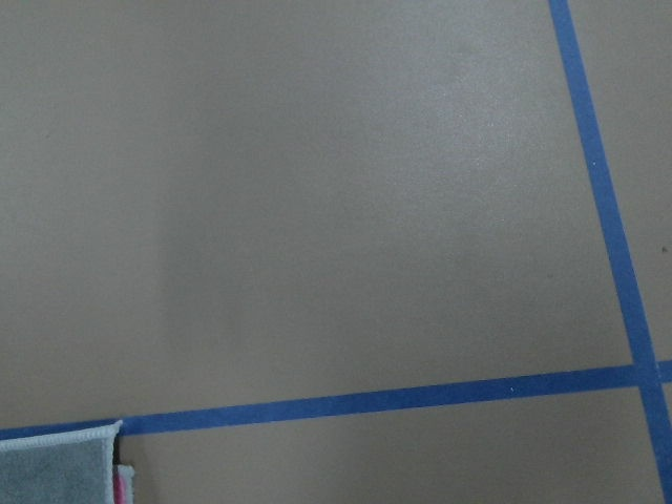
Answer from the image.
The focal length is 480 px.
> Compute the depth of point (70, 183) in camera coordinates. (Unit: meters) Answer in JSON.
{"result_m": 0.310}
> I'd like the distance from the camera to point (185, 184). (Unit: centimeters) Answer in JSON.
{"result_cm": 29.5}
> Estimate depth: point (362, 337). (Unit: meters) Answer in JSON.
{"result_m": 0.257}
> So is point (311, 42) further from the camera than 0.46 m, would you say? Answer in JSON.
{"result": false}
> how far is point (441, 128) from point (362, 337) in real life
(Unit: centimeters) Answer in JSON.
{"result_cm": 12.5}
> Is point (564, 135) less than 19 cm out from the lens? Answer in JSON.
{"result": false}
